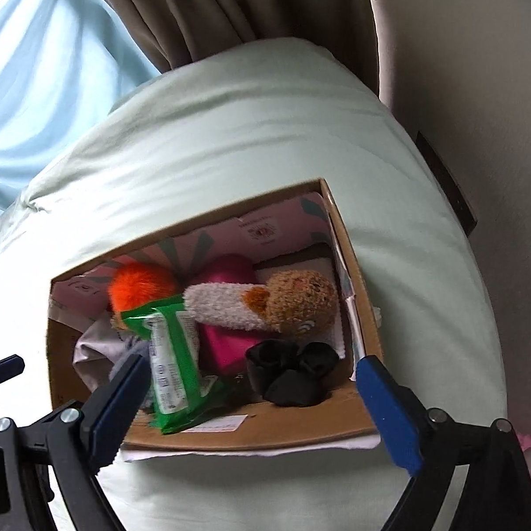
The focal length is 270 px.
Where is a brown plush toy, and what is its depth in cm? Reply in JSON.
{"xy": [298, 302], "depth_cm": 19.5}
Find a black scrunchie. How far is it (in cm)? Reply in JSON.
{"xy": [283, 373], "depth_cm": 19.5}
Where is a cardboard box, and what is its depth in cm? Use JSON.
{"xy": [271, 425], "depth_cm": 16.3}
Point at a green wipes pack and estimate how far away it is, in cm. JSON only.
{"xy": [183, 394], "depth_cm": 18.1}
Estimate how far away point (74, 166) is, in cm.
46.1
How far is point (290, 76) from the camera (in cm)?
33.9
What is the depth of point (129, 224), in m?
0.37
